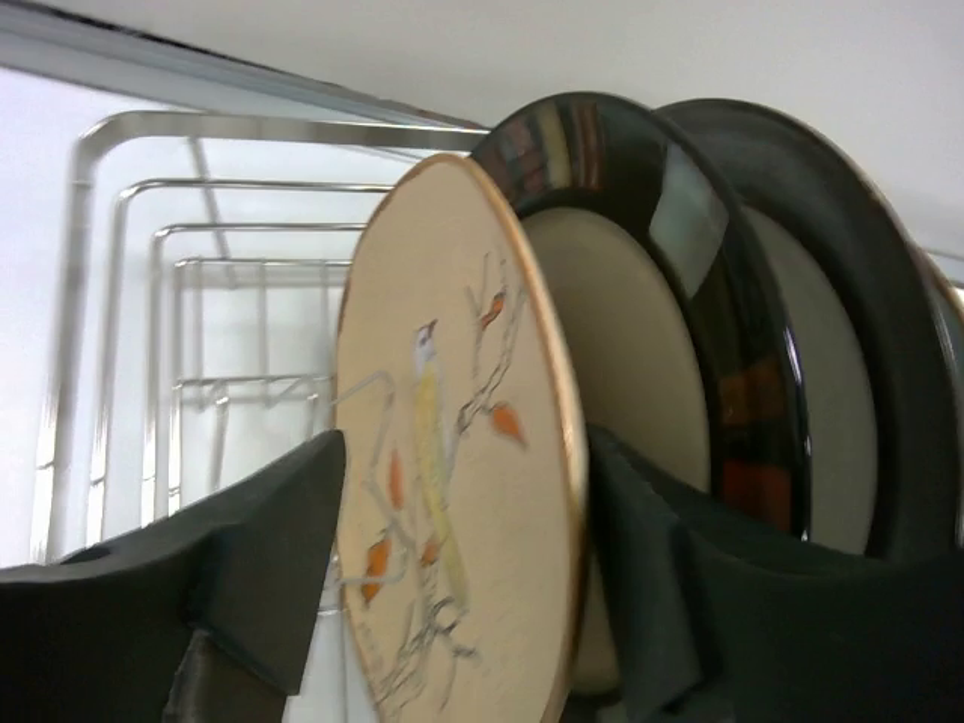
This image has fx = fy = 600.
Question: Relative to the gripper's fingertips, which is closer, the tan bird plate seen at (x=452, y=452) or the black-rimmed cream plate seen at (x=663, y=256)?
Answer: The tan bird plate

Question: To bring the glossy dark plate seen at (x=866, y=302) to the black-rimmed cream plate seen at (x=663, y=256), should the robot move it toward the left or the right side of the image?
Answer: Left

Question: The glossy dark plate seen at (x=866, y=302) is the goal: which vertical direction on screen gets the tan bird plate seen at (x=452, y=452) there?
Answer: Up

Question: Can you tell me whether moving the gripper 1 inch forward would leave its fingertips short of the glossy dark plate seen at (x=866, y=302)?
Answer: No

